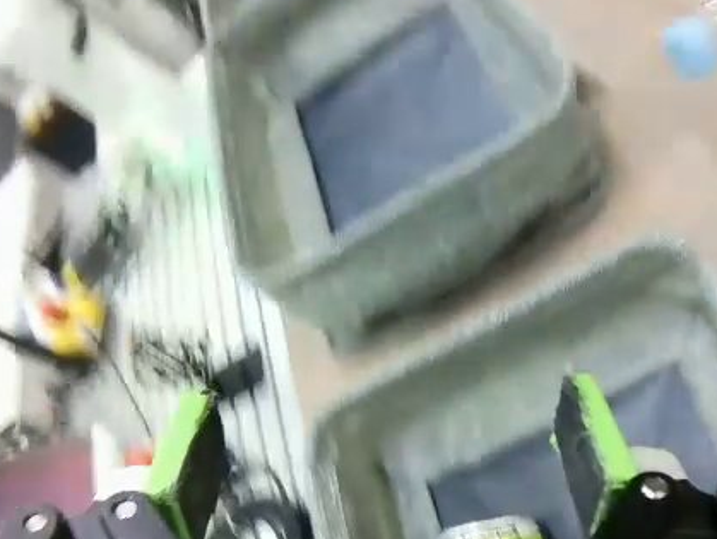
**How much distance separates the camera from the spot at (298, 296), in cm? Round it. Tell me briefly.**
From the viewpoint of this photo, the spot at (298, 296) is 35 centimeters away.

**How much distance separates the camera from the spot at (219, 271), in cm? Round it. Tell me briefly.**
From the viewpoint of this photo, the spot at (219, 271) is 78 centimeters away.

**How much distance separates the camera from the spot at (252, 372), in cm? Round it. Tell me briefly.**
From the viewpoint of this photo, the spot at (252, 372) is 68 centimeters away.

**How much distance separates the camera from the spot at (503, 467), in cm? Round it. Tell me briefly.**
From the viewpoint of this photo, the spot at (503, 467) is 34 centimeters away.

